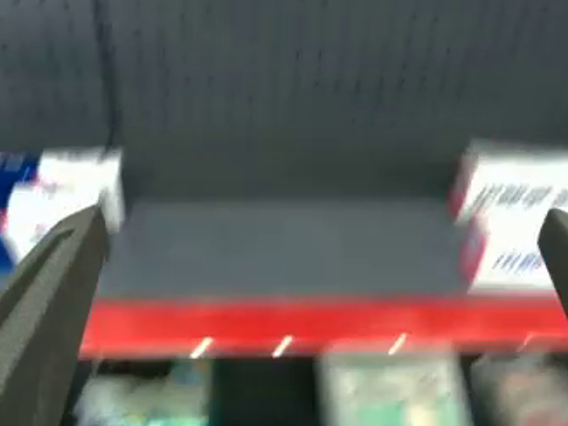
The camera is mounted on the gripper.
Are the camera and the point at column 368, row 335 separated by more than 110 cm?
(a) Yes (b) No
b
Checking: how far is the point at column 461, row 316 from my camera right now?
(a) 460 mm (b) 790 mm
a
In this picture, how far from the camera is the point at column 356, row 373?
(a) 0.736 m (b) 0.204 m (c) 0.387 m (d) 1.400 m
a
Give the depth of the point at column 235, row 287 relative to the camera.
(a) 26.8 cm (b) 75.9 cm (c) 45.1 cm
c
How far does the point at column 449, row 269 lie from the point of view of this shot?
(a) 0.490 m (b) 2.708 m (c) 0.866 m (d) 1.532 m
a
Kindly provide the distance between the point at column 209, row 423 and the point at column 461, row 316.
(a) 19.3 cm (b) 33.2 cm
b
